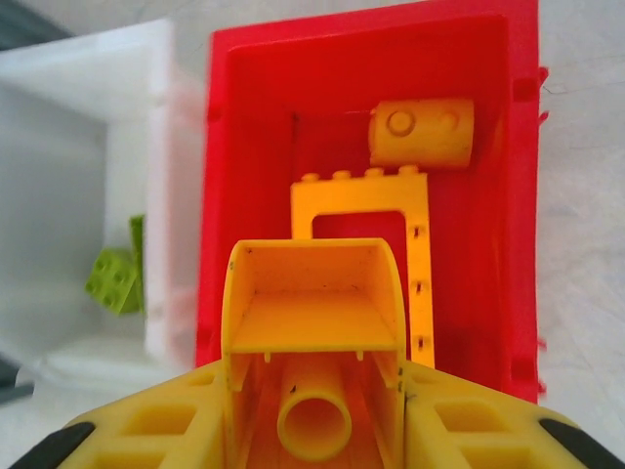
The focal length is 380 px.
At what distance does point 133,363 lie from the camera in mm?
201

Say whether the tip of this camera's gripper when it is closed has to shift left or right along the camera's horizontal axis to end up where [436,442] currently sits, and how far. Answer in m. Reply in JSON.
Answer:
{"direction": "right", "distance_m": 0.018}

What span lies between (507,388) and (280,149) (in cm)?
14.9

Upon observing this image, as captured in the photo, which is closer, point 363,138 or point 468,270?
point 468,270

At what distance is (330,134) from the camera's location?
218 mm

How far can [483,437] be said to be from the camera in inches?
2.28

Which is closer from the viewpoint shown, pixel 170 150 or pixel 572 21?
pixel 170 150

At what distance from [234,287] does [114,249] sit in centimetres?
19.7

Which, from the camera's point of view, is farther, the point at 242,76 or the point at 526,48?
the point at 242,76

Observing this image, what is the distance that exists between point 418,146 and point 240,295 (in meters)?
0.127

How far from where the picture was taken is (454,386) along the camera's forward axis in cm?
7.4

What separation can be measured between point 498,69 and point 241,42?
96mm

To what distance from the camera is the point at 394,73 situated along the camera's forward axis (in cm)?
16.1

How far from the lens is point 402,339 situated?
6.9cm

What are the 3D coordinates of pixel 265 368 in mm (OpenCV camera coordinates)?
(-10, 31, 89)

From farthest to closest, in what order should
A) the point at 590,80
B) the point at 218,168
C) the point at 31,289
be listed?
1. the point at 31,289
2. the point at 590,80
3. the point at 218,168

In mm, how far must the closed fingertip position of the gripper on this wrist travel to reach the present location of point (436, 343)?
123

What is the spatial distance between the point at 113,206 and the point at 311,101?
0.506 feet

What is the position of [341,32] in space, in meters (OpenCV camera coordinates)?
(0.012, -0.075, 0.140)

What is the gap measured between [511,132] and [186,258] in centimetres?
13.2

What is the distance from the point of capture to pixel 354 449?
0.249 ft

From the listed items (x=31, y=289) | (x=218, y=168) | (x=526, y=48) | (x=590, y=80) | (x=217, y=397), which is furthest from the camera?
(x=31, y=289)

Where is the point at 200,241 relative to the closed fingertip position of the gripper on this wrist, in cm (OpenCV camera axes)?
(-4.4, -3.3, 6.0)

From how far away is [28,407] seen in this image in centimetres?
27.8

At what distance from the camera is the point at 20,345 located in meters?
0.207

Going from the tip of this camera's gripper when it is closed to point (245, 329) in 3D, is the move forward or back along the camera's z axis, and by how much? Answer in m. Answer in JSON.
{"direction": "back", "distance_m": 0.017}

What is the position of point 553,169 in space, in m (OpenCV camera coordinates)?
(0.121, -0.033, 0.187)
